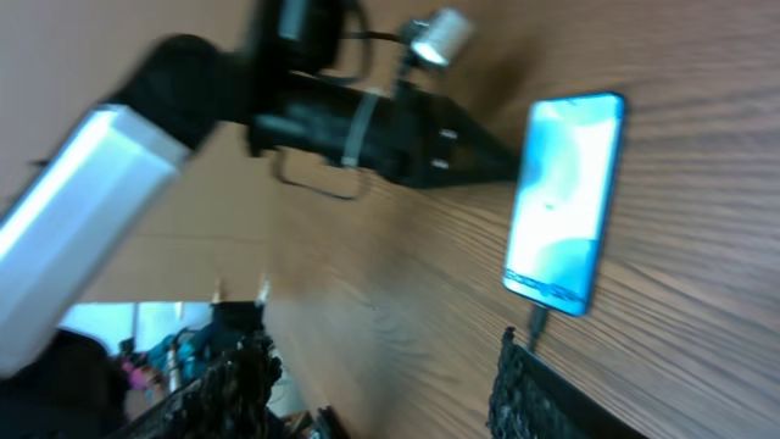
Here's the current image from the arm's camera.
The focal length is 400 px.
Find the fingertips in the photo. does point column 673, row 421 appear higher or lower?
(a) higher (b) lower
b
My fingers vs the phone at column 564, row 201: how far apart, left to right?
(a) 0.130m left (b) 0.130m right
b
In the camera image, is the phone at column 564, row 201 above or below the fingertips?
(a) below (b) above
b
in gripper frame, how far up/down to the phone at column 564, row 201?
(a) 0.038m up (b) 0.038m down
b
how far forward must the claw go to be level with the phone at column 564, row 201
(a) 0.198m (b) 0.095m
a
